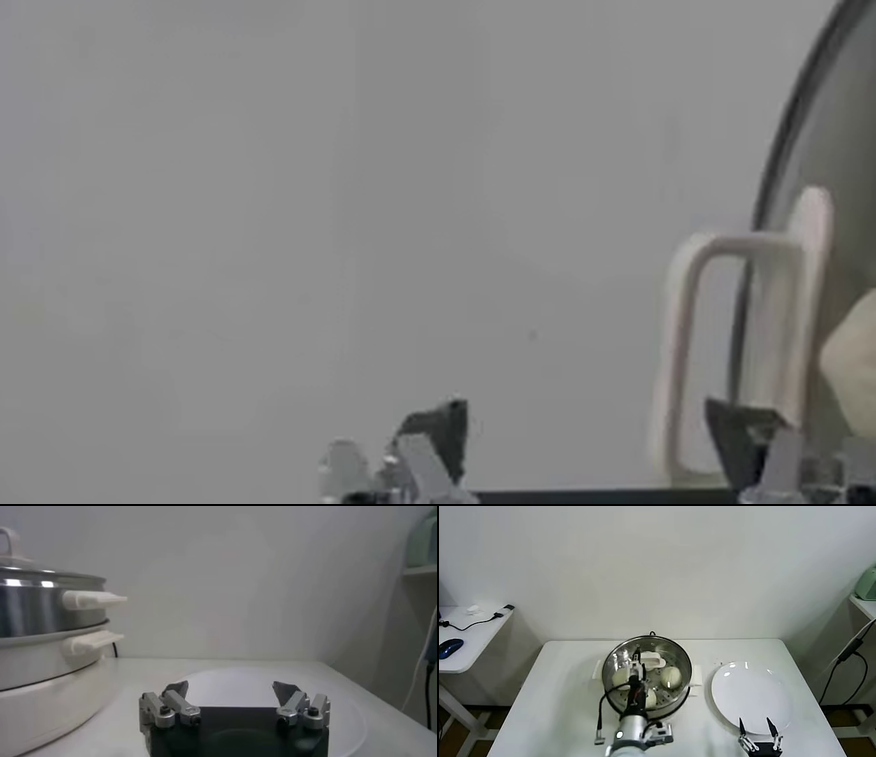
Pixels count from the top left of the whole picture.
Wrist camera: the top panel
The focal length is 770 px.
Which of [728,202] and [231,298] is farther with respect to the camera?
[231,298]

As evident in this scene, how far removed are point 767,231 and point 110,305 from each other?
1.658ft

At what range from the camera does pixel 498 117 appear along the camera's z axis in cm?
58.0

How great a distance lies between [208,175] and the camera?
62.1 cm

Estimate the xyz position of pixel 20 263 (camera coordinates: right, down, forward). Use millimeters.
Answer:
(-325, 9, 648)

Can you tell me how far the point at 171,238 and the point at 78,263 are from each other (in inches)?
3.03

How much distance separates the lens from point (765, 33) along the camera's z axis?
1.800ft

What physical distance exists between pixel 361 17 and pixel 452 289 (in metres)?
0.218

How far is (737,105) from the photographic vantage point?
555 millimetres

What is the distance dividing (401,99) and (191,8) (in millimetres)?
176

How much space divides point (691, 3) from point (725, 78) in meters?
0.062

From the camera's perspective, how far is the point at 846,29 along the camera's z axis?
0.944 feet

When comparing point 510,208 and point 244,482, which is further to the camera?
point 244,482

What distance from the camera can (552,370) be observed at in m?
0.589

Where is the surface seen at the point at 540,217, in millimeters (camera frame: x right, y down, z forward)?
(79, -27, 581)

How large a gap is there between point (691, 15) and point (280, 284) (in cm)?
37.7

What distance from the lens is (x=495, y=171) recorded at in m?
0.584

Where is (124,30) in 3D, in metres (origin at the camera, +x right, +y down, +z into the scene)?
(-0.239, -0.170, 0.624)

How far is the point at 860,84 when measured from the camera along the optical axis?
0.991ft

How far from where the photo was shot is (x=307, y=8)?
0.600 m

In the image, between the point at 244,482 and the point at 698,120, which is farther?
the point at 244,482
